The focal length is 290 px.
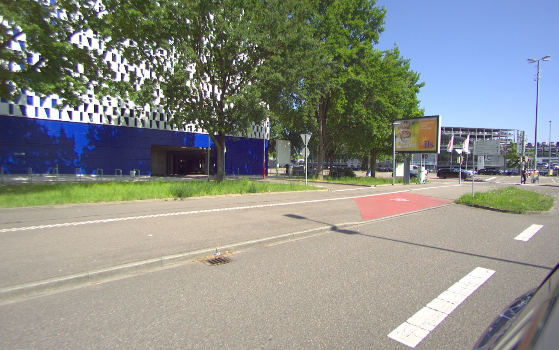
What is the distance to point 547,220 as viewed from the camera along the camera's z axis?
9086mm

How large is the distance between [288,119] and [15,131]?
22220 mm

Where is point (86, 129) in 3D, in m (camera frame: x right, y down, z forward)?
(-15.95, -3.45, 24.36)

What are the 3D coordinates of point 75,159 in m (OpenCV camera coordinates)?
(-16.51, -0.94, 23.87)

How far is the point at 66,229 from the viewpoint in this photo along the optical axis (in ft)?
20.0

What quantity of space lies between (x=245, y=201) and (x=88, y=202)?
520 centimetres

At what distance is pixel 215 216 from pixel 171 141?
23803mm

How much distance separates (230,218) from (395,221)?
193 inches

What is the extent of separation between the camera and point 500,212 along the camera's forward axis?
10.7 m

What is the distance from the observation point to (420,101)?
108 ft

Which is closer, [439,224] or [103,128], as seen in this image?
[439,224]

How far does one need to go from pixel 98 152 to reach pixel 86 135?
1611mm

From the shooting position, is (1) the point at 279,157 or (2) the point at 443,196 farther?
(1) the point at 279,157

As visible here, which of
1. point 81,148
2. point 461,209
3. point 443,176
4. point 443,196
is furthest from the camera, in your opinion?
point 443,176

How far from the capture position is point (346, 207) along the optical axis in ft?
35.6

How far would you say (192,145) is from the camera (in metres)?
31.4

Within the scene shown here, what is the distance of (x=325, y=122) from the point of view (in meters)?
28.1

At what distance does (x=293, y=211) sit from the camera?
958 cm

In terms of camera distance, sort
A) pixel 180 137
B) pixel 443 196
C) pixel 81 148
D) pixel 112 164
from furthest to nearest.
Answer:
pixel 180 137, pixel 112 164, pixel 81 148, pixel 443 196

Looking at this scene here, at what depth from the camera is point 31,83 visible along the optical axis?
956cm

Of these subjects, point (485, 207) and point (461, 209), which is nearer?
point (461, 209)

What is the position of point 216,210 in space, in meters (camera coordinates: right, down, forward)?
(-1.84, 1.16, 9.03)

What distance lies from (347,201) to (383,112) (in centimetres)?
1985
